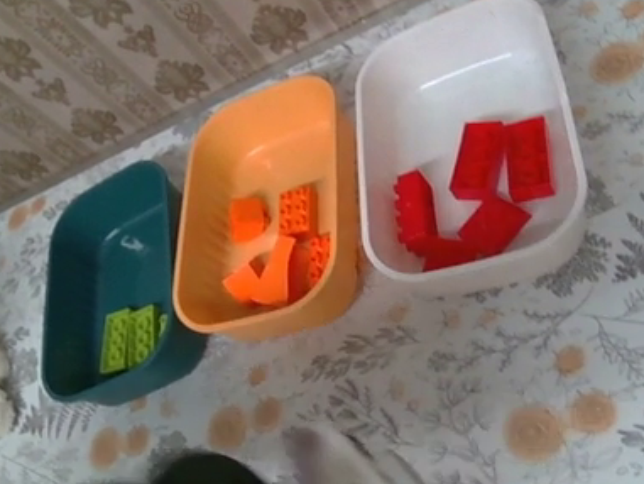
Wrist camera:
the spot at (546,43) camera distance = 50.6 cm.
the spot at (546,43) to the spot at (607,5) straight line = 11.1 cm.
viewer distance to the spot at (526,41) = 56.6 cm.
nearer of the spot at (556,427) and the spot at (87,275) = The spot at (556,427).
